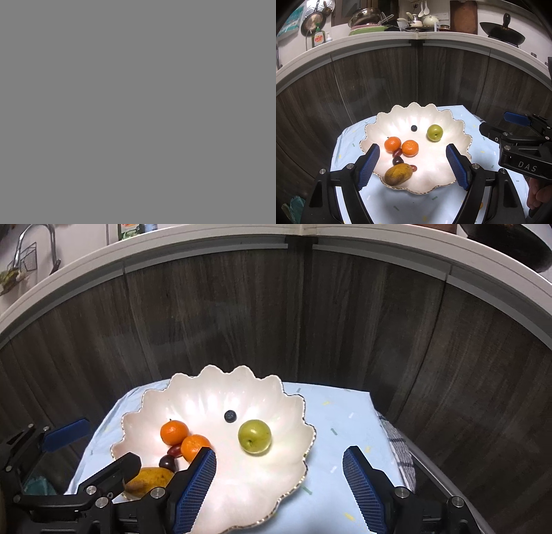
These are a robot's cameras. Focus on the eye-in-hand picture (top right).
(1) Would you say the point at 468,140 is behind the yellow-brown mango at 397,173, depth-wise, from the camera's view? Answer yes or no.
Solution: yes
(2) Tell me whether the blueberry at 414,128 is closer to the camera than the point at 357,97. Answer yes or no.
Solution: yes
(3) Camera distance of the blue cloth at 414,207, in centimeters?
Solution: 17 cm
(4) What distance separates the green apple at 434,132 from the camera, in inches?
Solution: 11 in
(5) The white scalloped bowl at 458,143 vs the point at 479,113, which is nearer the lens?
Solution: the white scalloped bowl at 458,143
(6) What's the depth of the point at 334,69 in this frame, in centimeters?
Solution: 28 cm
